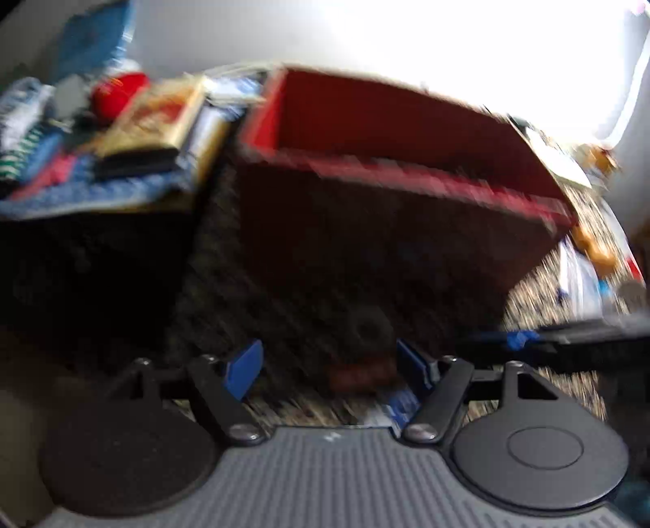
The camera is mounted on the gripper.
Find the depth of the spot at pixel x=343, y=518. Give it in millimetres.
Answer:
36 mm
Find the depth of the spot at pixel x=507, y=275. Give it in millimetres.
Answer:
263 mm
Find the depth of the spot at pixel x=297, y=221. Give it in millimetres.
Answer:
205 mm
